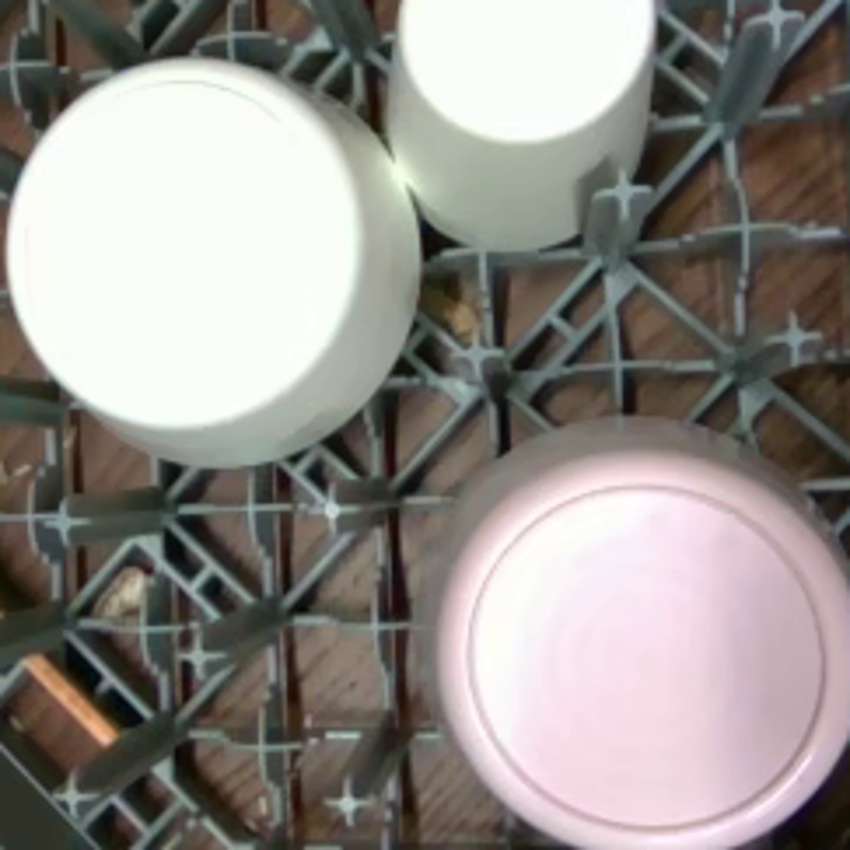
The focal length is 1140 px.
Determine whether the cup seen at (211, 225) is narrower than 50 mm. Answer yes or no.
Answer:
No.
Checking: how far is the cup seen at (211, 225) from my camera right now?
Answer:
29.5 cm.
